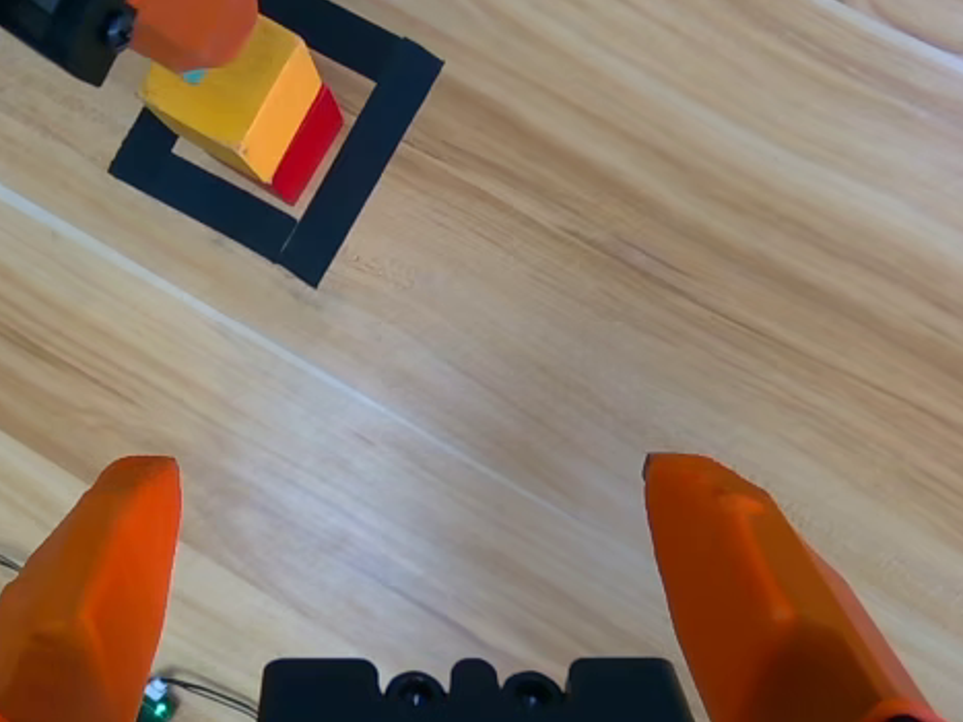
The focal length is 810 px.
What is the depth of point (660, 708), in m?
0.080
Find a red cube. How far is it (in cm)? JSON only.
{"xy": [314, 139], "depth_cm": 30.1}
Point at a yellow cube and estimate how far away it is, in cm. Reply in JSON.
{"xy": [252, 95], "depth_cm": 24.7}
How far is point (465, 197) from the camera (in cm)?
31.9
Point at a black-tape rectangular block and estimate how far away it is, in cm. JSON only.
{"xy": [378, 112], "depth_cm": 32.1}
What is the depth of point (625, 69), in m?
0.309
